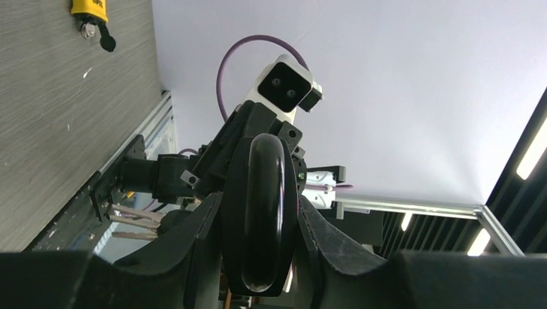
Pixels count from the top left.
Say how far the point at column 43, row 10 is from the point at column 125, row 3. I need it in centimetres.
It comes to 22.1 cm.
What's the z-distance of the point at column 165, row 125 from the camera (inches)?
About 32.4 in from the camera.
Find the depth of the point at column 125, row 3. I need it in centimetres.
Its depth is about 56.5 cm.
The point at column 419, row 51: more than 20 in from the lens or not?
Yes.
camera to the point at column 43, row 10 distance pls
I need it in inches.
Somewhere near 14.5 in.
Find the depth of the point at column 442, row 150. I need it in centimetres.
About 90.2 cm.
